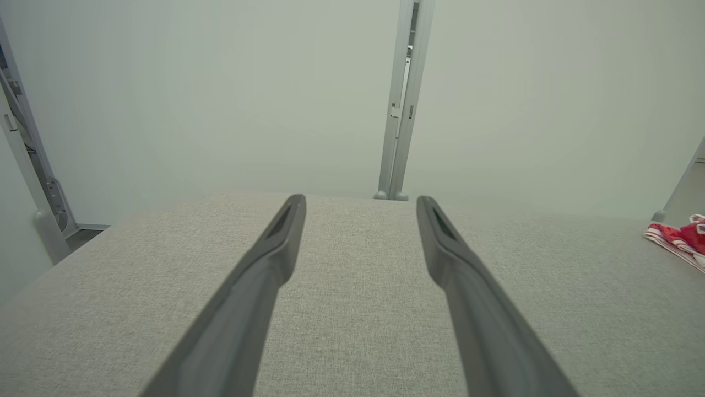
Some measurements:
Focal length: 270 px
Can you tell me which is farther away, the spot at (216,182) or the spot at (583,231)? the spot at (216,182)
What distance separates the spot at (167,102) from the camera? 71.3 cm
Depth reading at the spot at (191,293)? 27.4 cm
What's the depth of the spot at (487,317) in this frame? 6.3 cm
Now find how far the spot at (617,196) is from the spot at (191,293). 119.5 cm
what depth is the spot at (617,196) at 85.2 cm
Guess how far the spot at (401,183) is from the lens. 82.8 cm
